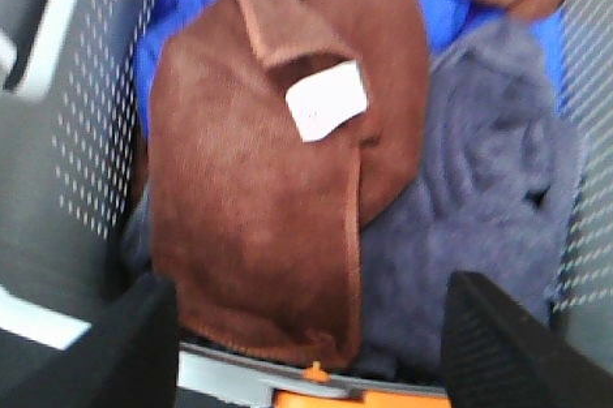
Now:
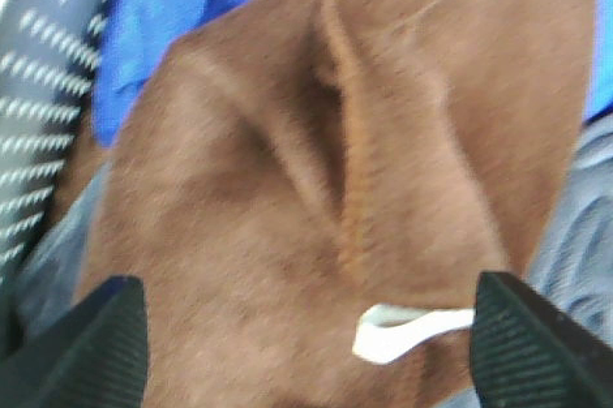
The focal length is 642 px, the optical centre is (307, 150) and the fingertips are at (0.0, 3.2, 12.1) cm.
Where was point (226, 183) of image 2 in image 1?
[212, 96]
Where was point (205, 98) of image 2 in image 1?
[188, 59]
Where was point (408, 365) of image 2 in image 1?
[349, 153]
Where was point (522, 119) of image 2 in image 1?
[386, 40]
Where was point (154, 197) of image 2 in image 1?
[175, 113]
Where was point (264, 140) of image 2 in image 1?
[227, 69]
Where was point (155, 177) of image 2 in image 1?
[173, 104]
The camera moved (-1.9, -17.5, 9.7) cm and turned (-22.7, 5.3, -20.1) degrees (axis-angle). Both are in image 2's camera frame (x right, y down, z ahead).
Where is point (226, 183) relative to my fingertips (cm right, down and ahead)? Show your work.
Match in image 1: (212, 96)
Lens distortion: small
Without the rotation = (212, 96) rotated by (22.7, -5.3, 20.1) degrees = (211, -230)
Shift in y = -230 - 183 = -413 px
Pixels from centre = -230 - 150 = -380 px
Depth = (focal length · move down - pixels from centre · move ahead) / shift = (642 · (-17.5) - (-380) · 9.7) / (-413) = (-11235 - (-3686)) / (-413) = -7549 / (-413) = 18.3 cm
Right of the camera = (x - centre x) · depth / focal length = (226 - 307) · 18.3 / 642 = -2.3 cm
Down from the camera = (y - centre y) · depth / focal length = (183 - 150) · 18.3 / 642 = 0.9 cm
From the fingertips = (right, down, depth) - fingertips = (-2.3, 0.9, 18.3) - (0.0, 3.2, 12.1) = (-2.3, -2.3, 6.2) cm
Between the fingers? no
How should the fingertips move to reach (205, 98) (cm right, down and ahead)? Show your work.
Match in image 1: (188, 59)
Lens distortion: small
Without the rotation = (188, 59) rotated by (22.7, -5.3, 20.1) degrees = (197, -289)
Shift in y = -289 - 98 = -387 px
Pixels from centre = -289 - 150 = -439 px
Depth = (focal length · move down - pixels from centre · move ahead) / shift = (642 · (-17.5) - (-439) · 9.7) / (-387) = (-11235 - (-4258.3)) / (-387) = -6976.7 / (-387) = 18.0 cm
Right of the camera = (x - centre x) · depth / focal length = (205 - 307) · 18.0 / 642 = -2.9 cm
Down from the camera = (y - centre y) · depth / focal length = (98 - 150) · 18.0 / 642 = -1.5 cm
From the fingertips = (right, down, depth) - fingertips = (-2.9, -1.5, 18.0) - (0.0, 3.2, 12.1) = (-2.9, -4.7, 5.9) cm
Between the fingers? no
